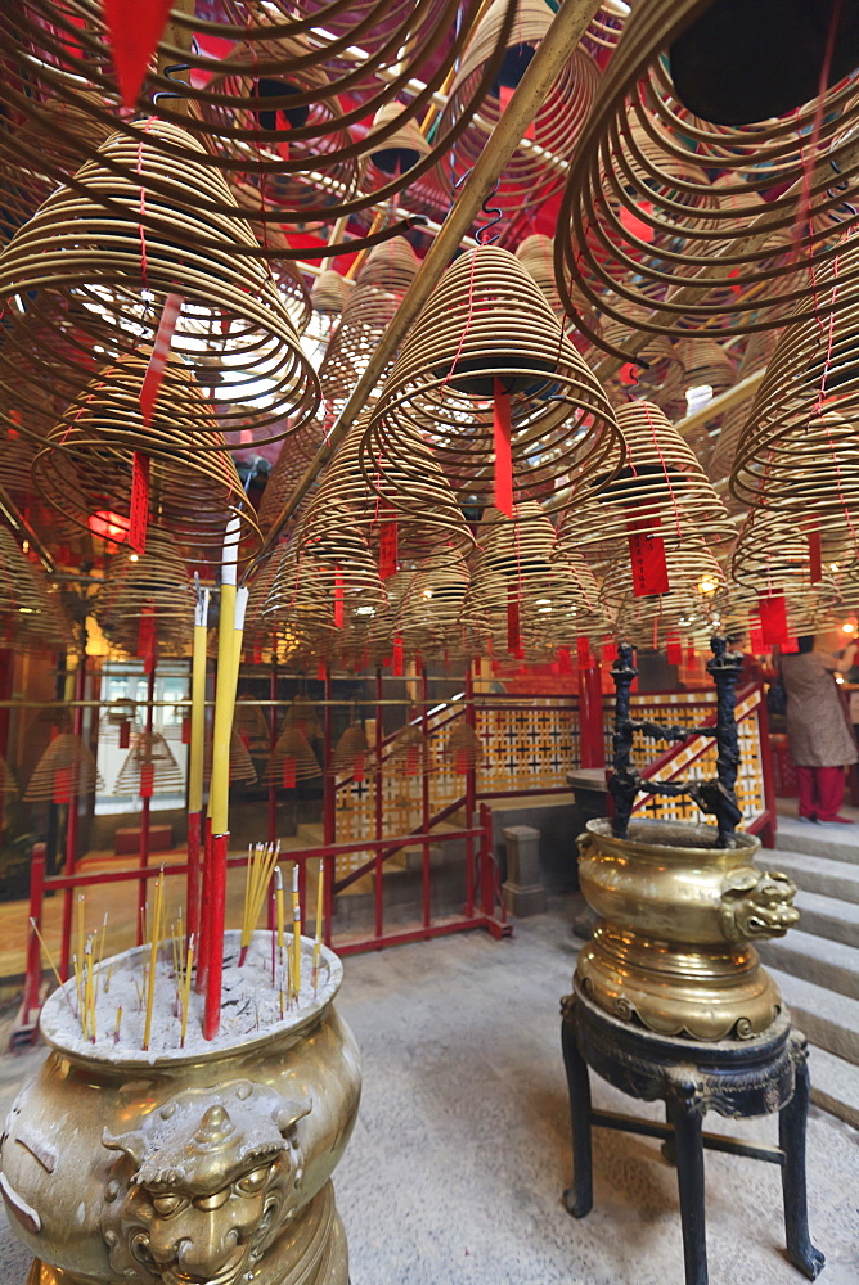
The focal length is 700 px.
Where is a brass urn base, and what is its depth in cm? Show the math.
Position in the image: (679, 984)
Edges: (579, 964), (779, 1008)
Size in the image = √((779 - 579)² + (1008 - 964)²) = 205 px
Physical size ≈ 50.8 cm
Distance = focal length · physical size / size in the image = 700 · 50.8 / 205 = 173.5 cm
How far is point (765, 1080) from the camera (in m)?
1.657
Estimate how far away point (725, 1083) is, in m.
1.636
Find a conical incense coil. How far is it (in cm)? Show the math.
Position in the image: (486, 364)
Edges: (430, 297), (569, 503)
Size in the image = √((569 - 430)² + (503 - 297)²) = 249 px
Physical size ≈ 47.9 cm
Distance = focal length · physical size / size in the image = 700 · 47.9 / 249 = 134.7 cm
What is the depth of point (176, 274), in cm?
98.0
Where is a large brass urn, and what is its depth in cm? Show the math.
Position in the image: (682, 929)
Edges: (599, 819), (751, 1035)
Size in the image = √((751 - 599)² + (1035 - 819)²) = 264 px
Physical size ≈ 65.6 cm
Distance = focal length · physical size / size in the image = 700 · 65.6 / 264 = 173.9 cm
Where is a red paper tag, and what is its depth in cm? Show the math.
Position in the image: (503, 451)
Edges: (499, 379), (508, 517)
Size in the image = √((508 - 499)² + (517 - 379)²) = 138 px
Physical size ≈ 24.3 cm
Distance = focal length · physical size / size in the image = 700 · 24.3 / 138 = 123.3 cm
